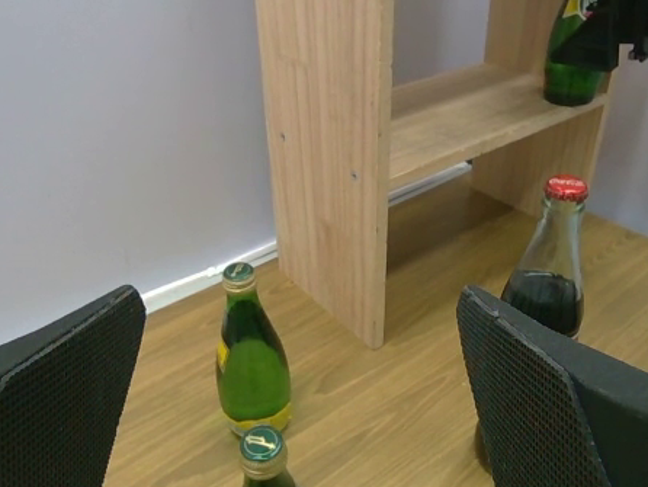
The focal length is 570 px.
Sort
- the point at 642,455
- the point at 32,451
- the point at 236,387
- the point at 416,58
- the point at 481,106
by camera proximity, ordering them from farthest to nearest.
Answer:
the point at 416,58
the point at 481,106
the point at 236,387
the point at 32,451
the point at 642,455

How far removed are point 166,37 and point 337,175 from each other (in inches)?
9.88

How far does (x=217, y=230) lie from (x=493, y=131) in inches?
14.99

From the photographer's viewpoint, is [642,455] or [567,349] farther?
[567,349]

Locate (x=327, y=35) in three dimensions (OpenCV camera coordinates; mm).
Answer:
(3, -189, 513)

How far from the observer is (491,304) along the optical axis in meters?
0.13

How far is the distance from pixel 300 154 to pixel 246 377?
9.99 inches

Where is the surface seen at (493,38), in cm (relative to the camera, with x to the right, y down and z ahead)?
(24.8, -30.0, 82.4)

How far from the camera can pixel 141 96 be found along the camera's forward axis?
2.080 ft

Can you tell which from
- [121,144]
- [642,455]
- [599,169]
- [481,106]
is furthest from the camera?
[599,169]

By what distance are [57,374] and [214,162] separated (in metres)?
0.65

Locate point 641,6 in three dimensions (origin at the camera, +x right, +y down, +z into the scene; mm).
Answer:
(320, -239, 563)

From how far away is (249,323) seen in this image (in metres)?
0.49

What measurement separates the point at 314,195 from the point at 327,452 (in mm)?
268

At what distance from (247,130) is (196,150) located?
0.07 m

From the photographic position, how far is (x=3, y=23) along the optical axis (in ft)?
1.72

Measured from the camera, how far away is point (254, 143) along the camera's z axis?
753 mm

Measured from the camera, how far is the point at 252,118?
73.5 centimetres

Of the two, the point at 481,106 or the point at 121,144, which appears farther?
the point at 481,106

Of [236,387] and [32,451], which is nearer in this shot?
[32,451]

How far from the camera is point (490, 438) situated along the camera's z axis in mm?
124

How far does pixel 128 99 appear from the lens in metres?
0.63

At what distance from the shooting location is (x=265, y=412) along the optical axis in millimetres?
526
